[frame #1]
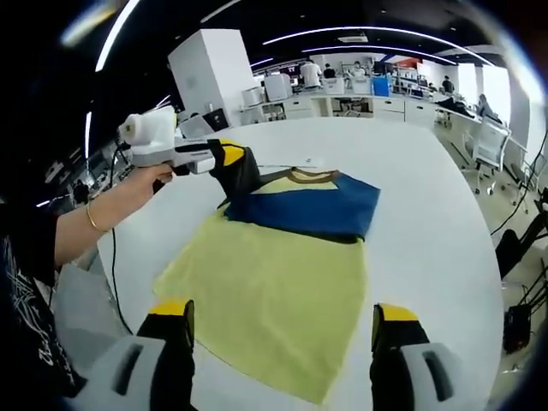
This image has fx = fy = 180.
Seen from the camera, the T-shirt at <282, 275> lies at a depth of 255 millimetres.
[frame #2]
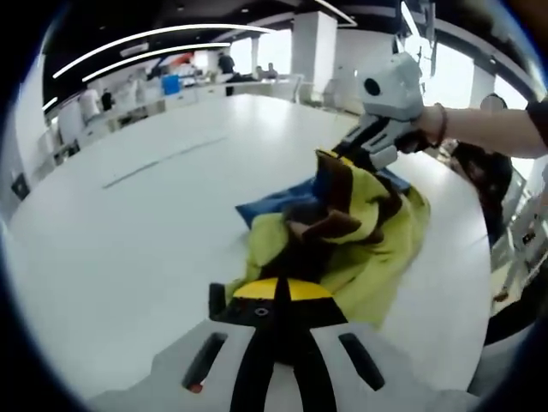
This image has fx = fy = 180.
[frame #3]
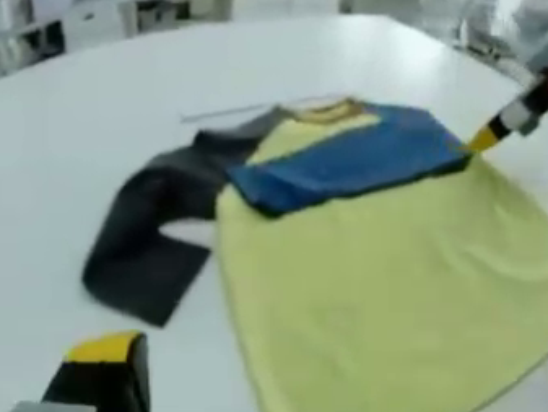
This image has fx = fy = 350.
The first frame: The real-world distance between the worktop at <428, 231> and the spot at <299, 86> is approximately 5324 millimetres.
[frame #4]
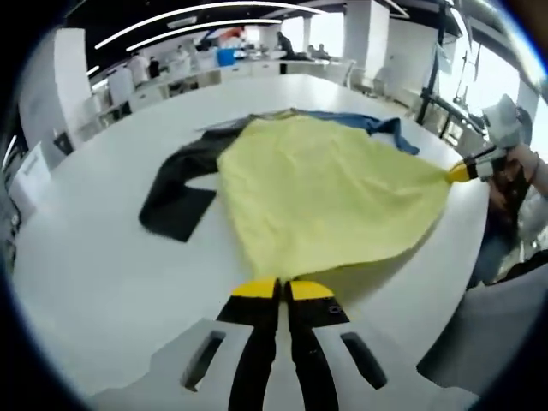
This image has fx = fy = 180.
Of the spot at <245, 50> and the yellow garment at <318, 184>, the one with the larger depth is the spot at <245, 50>.
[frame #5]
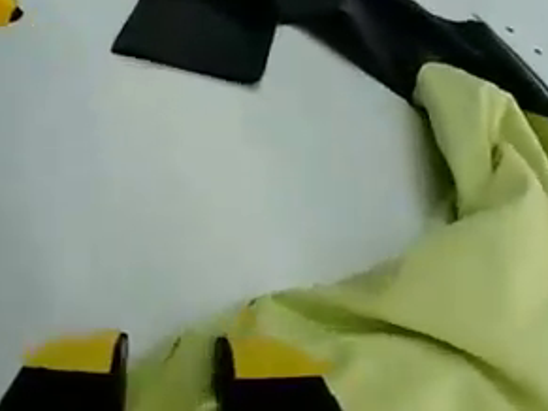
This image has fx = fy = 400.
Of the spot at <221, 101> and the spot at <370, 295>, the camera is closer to the spot at <370, 295>.
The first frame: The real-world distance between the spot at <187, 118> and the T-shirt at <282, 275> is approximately 3683 millimetres.
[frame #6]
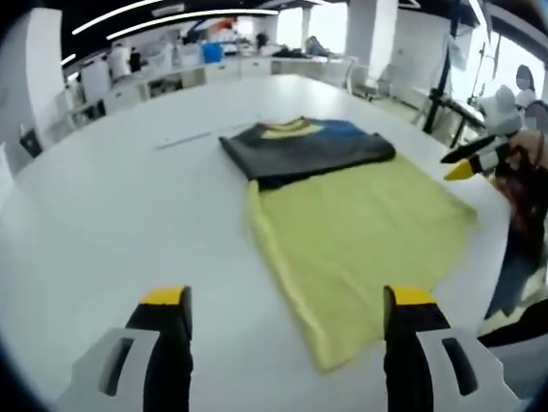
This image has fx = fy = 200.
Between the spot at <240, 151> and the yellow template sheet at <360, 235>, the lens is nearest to the yellow template sheet at <360, 235>.
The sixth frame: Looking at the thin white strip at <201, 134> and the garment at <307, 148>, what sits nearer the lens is the garment.
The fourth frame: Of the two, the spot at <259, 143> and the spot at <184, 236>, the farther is the spot at <259, 143>.
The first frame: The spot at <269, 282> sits 250 millimetres from the camera.
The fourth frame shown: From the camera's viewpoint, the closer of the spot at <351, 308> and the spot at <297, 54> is the spot at <351, 308>.
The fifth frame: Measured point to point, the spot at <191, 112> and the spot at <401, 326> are 135 millimetres apart.
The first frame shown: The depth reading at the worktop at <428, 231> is 237 millimetres.
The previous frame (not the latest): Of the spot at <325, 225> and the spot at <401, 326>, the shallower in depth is the spot at <401, 326>.
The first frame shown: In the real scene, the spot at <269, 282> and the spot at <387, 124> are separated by 862 millimetres, point to point.
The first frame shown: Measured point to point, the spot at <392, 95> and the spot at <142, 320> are 2797 millimetres apart.
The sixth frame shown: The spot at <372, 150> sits 356 millimetres from the camera.
